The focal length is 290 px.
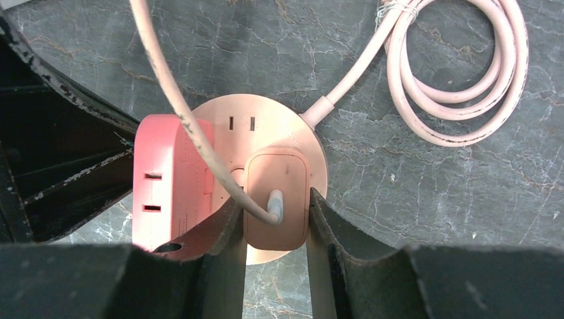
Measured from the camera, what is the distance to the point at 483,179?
199mm

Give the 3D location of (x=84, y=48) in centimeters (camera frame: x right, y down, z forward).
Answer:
(-13.4, -7.6, 19.4)

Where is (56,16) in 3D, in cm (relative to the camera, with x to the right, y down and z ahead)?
(-15.1, -9.7, 19.2)

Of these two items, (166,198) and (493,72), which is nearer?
(166,198)

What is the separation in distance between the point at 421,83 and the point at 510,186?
0.322 ft

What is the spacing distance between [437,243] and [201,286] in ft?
0.644

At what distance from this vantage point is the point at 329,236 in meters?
0.086

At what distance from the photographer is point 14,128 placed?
9.5cm

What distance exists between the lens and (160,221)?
11.6 cm

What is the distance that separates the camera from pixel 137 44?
0.193 m

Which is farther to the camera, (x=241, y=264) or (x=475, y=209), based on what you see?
(x=475, y=209)

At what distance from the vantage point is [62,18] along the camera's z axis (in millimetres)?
192

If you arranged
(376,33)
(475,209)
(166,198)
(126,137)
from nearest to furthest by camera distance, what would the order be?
(166,198) → (126,137) → (376,33) → (475,209)

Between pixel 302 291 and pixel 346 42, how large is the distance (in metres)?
0.179

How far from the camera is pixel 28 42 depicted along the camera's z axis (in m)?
0.195

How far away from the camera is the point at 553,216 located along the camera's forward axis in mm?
202

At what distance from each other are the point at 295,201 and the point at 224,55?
12.4cm

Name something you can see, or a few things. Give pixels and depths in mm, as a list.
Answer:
- worktop (432,219): 203 mm
- plug (275,174): 118 mm
- red block (169,179): 113 mm
- round socket (266,119): 160 mm
